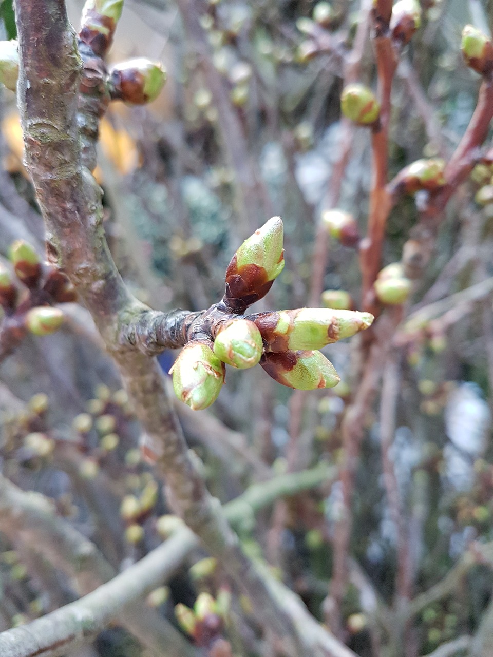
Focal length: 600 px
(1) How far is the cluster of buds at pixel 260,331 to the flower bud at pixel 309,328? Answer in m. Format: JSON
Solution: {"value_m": 0.006}
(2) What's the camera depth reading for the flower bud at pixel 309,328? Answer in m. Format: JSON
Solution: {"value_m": 0.055}
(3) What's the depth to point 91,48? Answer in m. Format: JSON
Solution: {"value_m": 0.075}
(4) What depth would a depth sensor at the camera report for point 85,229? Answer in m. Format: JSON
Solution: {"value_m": 0.065}
